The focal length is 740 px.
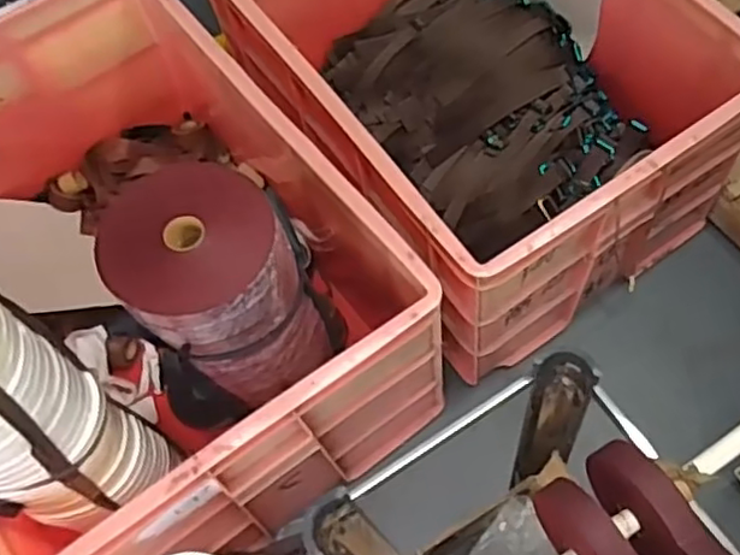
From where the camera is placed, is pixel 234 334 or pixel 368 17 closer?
pixel 234 334

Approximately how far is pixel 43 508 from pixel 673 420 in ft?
3.504

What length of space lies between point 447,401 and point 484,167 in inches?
18.02

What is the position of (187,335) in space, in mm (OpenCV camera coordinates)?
(-188, 63, 817)

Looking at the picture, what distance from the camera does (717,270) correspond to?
1399 millimetres

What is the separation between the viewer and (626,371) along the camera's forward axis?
1.395 meters

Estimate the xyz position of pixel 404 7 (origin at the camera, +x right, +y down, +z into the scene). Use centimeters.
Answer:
(8.8, -59.0, 168.6)

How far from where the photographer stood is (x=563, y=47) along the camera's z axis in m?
1.510

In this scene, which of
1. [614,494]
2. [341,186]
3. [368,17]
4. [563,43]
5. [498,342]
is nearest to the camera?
[614,494]

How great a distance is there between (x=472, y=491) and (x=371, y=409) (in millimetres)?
351

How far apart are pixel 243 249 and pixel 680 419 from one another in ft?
3.212

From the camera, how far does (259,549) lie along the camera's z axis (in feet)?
3.981

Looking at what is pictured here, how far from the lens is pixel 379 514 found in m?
1.409

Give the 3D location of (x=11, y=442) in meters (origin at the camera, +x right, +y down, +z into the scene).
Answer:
(-0.360, 0.172, 0.809)

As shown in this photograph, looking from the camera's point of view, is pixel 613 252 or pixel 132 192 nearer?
pixel 132 192

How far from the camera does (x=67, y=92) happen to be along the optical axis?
143.9cm

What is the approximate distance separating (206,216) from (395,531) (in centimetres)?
84.7

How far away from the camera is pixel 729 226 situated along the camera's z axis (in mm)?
1393

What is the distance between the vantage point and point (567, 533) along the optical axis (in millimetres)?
736

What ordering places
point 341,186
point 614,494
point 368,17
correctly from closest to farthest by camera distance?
point 614,494, point 341,186, point 368,17

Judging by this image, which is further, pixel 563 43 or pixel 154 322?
pixel 563 43

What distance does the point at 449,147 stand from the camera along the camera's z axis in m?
1.517

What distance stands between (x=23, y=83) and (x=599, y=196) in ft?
3.273
